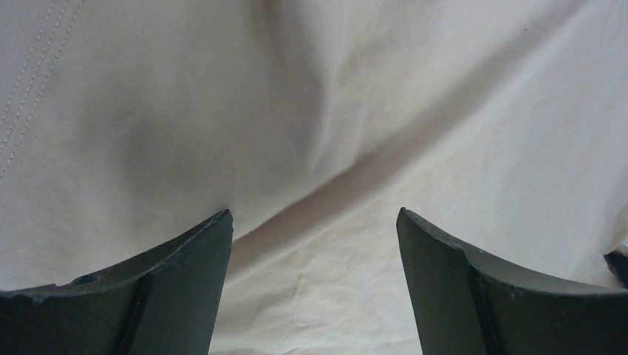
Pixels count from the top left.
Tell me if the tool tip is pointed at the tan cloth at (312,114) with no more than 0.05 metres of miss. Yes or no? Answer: Yes
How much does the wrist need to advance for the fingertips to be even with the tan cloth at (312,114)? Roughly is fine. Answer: 0.05 metres
